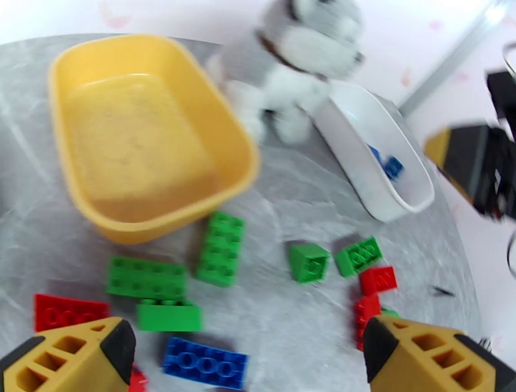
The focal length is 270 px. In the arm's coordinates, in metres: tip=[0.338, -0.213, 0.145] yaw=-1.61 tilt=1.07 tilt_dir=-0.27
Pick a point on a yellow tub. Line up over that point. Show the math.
Yellow tub: at (149, 142)
Spot straight below the gripper: (191, 340)
Gap right in the picture ≈ -0.062 m
Gap up in the picture ≈ 0.189 m
Picture right, in the arm's axes = (cos(yaw), sin(yaw)) = (cos(-1.61), sin(-1.61)) = (-0.039, -0.999)
Picture up, in the arm's axes = (-sin(yaw), cos(yaw)) = (0.999, -0.039)
Move = gap right · picture right + gap up · picture up = -0.062 · (-0.039, -0.999) + 0.189 · (0.999, -0.039) = (0.191, 0.055) m
Goal = tip + move = (0.338, -0.213) + (0.191, 0.055) = (0.529, -0.158) m
Length of the move = √(0.191² + 0.055²) = 0.199 m
Already lined up (within 0.02 m)? 0.199 ≥ 0.02, so no
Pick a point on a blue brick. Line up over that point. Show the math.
Blue brick: at (204, 363)
Spot straight below the gripper: (191, 340)
Gap right in the picture ≈ 0.012 m
Gap up in the picture ≈ -0.019 m
Picture right, in the arm's axes = (cos(yaw), sin(yaw)) = (cos(-1.61), sin(-1.61)) = (-0.039, -0.999)
Picture up, in the arm's axes = (-sin(yaw), cos(yaw)) = (0.999, -0.039)
Move = gap right · picture right + gap up · picture up = 0.012 · (-0.039, -0.999) + (-0.019) · (0.999, -0.039) = (-0.019, -0.011) m
Goal = tip + move = (0.338, -0.213) + (-0.019, -0.011) = (0.319, -0.224) m
Length of the move = √((-0.019)² + (-0.011)²) = 0.022 m
Already lined up (within 0.02 m)? 0.022 ≥ 0.02, so no
